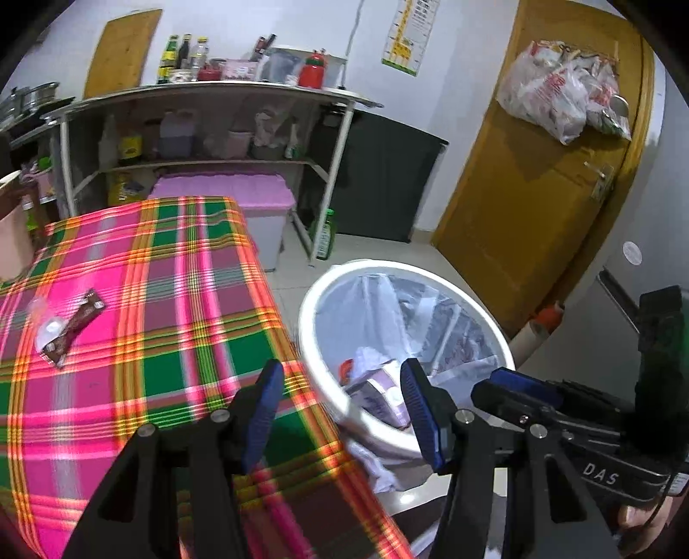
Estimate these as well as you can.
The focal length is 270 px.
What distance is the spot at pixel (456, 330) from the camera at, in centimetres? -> Maybe 33.7 cm.
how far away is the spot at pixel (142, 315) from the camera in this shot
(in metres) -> Roughly 0.192 m from the viewpoint.
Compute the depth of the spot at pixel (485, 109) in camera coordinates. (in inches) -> Maybe 41.5 in.
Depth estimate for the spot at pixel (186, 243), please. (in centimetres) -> Depth: 27.9 cm.
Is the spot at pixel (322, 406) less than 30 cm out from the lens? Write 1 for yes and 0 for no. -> 1
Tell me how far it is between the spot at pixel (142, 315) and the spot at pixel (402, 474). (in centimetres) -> That's roughly 28.2 cm.
